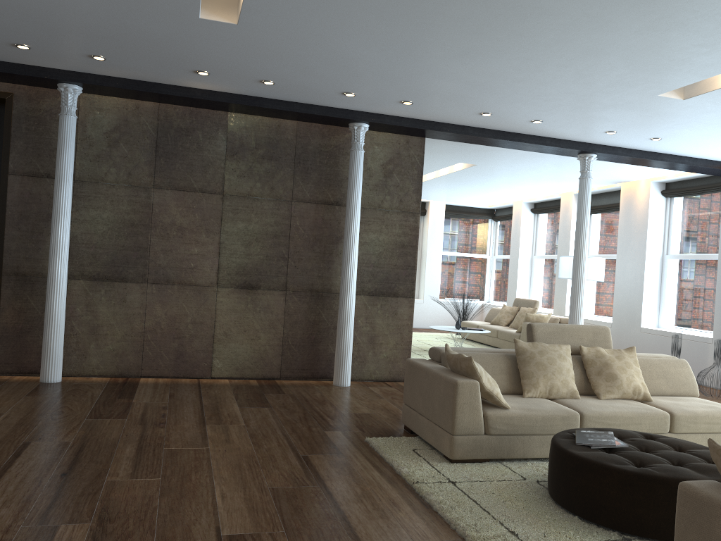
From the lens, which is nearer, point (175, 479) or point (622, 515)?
point (622, 515)

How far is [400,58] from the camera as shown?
4.98 meters

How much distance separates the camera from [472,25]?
4227 mm

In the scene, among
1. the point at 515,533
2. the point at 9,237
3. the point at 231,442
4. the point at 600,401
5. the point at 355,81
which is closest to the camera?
the point at 515,533

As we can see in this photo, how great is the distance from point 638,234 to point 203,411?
25.4 feet

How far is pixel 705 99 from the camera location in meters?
5.53

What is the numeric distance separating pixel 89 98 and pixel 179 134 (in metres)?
0.94

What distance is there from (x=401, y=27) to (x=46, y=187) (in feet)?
13.3

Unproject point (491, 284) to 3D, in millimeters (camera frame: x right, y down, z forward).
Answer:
(3247, 339, 15440)

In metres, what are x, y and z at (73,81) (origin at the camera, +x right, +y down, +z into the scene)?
(-2.73, -1.80, 5.95)

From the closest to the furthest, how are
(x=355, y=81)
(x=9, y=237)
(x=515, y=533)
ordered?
1. (x=515, y=533)
2. (x=355, y=81)
3. (x=9, y=237)

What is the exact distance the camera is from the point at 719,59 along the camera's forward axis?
456 cm

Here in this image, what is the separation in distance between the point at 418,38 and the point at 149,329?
13.3 ft

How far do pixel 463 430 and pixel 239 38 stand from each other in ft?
10.9

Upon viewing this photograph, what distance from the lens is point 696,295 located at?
932 centimetres

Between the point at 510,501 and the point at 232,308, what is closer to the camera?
the point at 510,501

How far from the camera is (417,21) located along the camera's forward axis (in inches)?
167

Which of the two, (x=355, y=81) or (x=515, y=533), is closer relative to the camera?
(x=515, y=533)

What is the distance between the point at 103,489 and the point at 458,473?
7.01 ft

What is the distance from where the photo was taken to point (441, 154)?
8.86m

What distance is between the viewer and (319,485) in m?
3.70

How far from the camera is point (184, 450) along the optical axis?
421 cm

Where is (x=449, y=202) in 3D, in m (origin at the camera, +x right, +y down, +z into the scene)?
(2.12, -1.61, 14.83)
